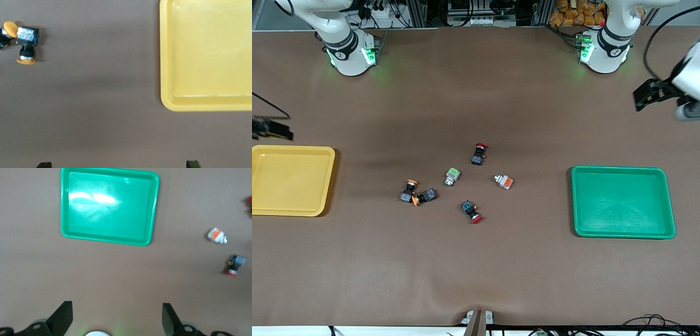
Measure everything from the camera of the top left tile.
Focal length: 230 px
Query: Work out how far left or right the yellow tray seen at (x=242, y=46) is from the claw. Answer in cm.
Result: 24.2cm to the right.
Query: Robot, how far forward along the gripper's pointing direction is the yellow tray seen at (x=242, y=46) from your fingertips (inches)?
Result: About 12.8in.
